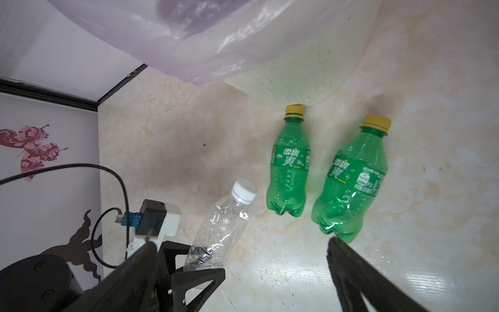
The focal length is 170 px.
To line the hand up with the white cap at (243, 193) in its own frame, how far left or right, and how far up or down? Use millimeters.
right 4 millimeters and down 93 millimeters

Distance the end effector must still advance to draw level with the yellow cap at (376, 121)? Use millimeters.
149 millimeters

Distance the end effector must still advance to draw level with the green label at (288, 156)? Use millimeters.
164 millimeters

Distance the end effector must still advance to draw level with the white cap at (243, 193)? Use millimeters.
151 millimeters

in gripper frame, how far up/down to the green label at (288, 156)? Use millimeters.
down 39 millimeters

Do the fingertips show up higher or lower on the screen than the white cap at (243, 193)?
lower

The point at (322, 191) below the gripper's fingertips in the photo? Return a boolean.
false

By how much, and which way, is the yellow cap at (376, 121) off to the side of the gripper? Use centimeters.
right 17.4 centimeters

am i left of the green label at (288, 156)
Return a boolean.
true

